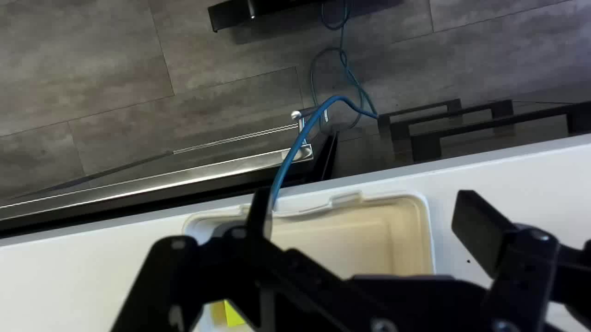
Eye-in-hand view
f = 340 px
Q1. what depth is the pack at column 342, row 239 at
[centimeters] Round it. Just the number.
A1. 34

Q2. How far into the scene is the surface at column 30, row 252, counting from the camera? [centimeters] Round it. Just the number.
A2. 41

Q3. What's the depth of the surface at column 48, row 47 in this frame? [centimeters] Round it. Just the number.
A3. 132

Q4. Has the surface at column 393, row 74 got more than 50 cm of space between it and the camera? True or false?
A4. True

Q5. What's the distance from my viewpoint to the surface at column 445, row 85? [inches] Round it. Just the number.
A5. 47

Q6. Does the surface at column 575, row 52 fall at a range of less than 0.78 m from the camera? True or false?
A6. False

